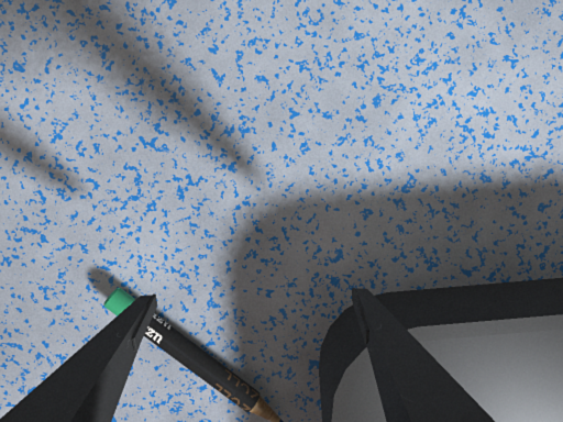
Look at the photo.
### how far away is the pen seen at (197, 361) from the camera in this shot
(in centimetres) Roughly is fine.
18 centimeters

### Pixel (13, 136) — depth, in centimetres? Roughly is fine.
17 centimeters

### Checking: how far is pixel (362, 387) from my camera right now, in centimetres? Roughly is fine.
19 centimeters

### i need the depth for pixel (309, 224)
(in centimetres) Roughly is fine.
18 centimeters

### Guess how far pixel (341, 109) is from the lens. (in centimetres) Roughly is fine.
18 centimeters

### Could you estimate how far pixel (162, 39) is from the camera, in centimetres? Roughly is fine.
17 centimeters

